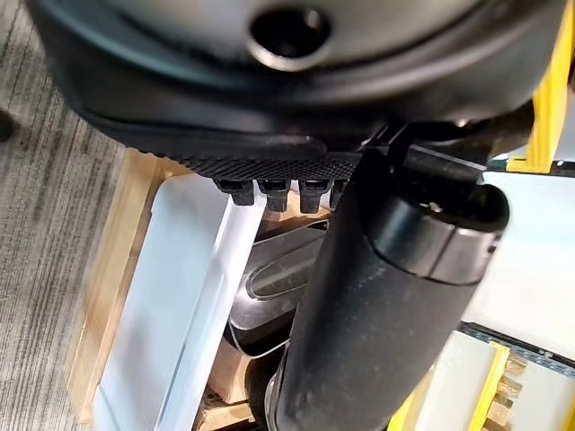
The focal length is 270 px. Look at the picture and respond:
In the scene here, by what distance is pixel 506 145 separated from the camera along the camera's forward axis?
0.06 meters

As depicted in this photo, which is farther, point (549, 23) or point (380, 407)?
point (380, 407)

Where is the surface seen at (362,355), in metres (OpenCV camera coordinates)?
(0.019, 0.040, 0.085)

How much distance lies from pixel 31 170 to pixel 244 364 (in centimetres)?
47.8

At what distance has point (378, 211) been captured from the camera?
2.63 inches

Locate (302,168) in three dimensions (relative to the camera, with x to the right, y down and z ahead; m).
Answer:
(0.001, -0.020, 0.095)

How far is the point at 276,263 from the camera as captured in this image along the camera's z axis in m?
0.34

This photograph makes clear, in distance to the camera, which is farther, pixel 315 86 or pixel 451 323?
pixel 451 323

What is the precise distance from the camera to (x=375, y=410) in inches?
3.69

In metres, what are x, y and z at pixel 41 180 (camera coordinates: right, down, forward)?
(-0.443, -0.079, 0.466)

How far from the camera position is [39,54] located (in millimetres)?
426

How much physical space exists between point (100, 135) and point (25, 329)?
383 millimetres

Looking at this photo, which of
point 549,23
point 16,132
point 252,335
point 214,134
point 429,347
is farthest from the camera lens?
point 16,132

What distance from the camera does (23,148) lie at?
1.446 feet

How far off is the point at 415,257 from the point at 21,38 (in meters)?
0.64

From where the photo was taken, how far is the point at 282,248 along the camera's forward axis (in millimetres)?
339

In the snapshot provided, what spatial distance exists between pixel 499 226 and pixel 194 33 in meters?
0.07

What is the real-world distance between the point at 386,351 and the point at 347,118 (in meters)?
0.07

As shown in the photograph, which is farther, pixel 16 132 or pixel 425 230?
pixel 16 132

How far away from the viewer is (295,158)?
7.3cm

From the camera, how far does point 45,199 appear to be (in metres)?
0.47

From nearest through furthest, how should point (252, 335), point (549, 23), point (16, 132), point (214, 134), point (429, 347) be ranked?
point (549, 23)
point (214, 134)
point (429, 347)
point (252, 335)
point (16, 132)

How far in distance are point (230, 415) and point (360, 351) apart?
1.223ft
